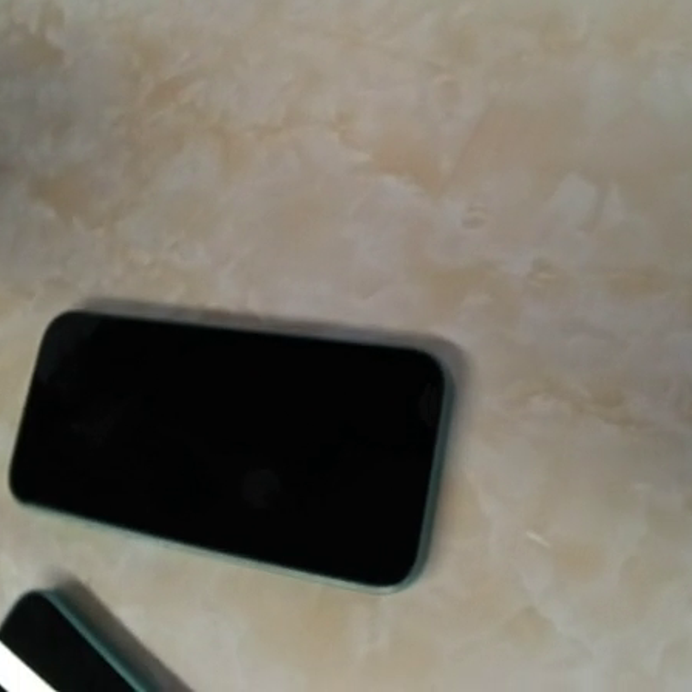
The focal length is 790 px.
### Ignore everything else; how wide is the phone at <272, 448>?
6.9 centimeters

